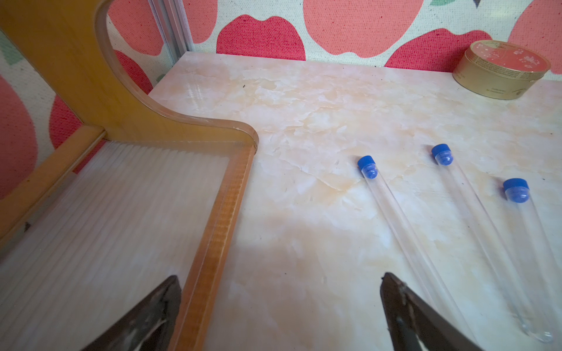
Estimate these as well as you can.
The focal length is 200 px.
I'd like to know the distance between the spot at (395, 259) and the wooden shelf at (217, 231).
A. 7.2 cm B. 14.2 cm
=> B
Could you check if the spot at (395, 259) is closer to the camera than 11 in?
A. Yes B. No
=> A
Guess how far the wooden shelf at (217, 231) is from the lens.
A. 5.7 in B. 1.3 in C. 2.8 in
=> A
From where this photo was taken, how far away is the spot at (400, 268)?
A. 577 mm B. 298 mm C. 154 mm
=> C
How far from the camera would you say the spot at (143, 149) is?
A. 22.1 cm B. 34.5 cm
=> A
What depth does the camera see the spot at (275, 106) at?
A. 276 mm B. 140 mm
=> A
